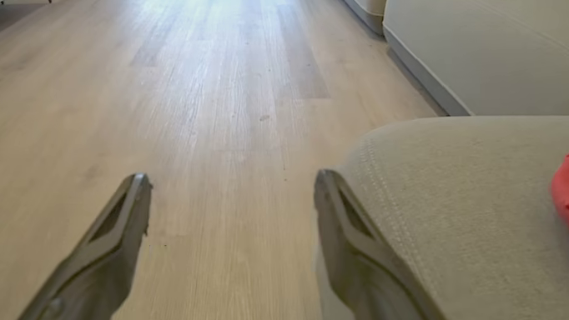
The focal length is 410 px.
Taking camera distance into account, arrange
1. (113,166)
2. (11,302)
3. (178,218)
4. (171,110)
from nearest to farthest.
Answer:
(11,302) < (178,218) < (113,166) < (171,110)

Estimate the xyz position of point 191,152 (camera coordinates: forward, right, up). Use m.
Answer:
(1.064, -0.244, 0.020)

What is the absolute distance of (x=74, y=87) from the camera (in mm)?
1365

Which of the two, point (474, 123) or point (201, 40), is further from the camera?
point (201, 40)

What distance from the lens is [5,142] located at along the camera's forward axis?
1.072 metres

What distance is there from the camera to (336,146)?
43.54 inches

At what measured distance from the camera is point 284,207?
90.2cm

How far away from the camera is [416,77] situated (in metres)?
1.377

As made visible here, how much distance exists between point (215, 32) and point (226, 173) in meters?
1.109

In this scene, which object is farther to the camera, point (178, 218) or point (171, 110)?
point (171, 110)

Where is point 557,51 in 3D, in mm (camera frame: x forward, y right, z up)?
(768, 477, 193)

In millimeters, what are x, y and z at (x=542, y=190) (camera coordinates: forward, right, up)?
(369, 209, -23)

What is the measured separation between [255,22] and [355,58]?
631mm

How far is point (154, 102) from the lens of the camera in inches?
50.47

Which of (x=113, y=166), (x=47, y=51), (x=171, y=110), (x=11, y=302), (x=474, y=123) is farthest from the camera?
(x=47, y=51)

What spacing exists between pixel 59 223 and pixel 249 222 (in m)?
0.402

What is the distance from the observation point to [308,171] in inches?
39.77

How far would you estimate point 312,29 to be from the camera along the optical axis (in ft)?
6.235

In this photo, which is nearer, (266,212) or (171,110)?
(266,212)

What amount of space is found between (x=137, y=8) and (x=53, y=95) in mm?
1104

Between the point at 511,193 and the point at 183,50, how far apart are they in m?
1.516

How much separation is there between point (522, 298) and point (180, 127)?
1.006 meters

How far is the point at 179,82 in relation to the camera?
141.5 cm
